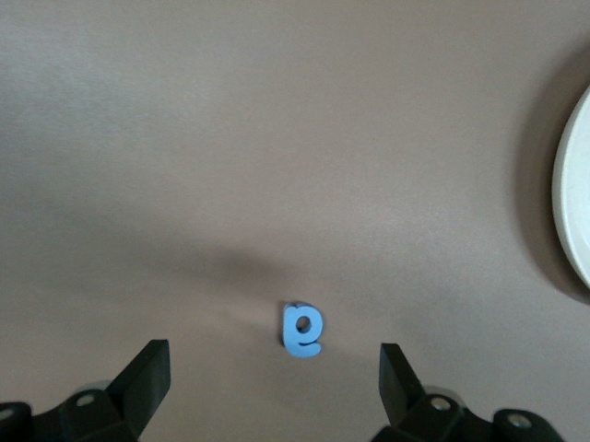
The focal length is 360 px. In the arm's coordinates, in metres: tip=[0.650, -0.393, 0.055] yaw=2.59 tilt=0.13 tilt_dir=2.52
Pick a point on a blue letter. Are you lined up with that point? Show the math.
Blue letter: at (301, 331)
Going straight down, the gripper lands at: (269, 314)
Gap right in the picture ≈ 0.020 m
Gap up in the picture ≈ -0.012 m
Picture right, in the arm's axes = (cos(yaw), sin(yaw)) = (cos(2.59), sin(2.59)) = (-0.852, 0.524)
Picture up, in the arm's axes = (-sin(yaw), cos(yaw)) = (-0.524, -0.852)
Move = gap right × picture right + gap up × picture up = 0.020 × (-0.852, 0.524) + (-0.012) × (-0.524, -0.852) = (-0.011, 0.021) m
Goal = tip + move = (0.650, -0.393) + (-0.011, 0.021) = (0.639, -0.372) m
Length of the move = √((-0.011)² + 0.021²) = 0.024 m
Lined up (within 0.02 m)? 0.024 ≥ 0.02, so no
